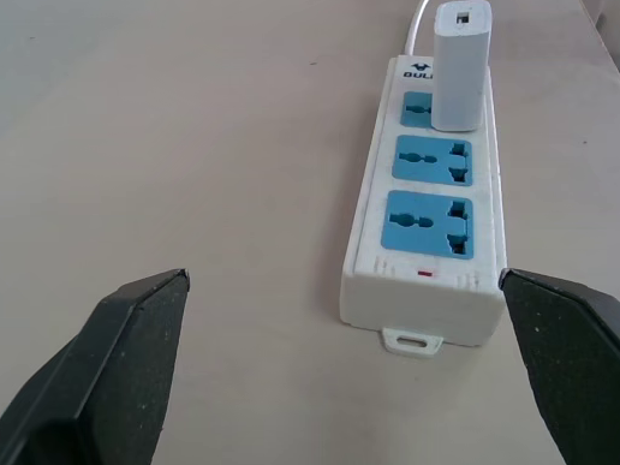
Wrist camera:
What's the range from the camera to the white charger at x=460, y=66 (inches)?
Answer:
7.7
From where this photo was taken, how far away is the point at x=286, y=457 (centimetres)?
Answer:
15.1
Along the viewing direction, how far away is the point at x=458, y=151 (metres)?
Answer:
0.212
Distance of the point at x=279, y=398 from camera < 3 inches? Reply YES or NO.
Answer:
NO
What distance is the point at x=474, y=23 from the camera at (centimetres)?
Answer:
19.3
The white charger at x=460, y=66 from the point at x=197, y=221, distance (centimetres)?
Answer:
13.6
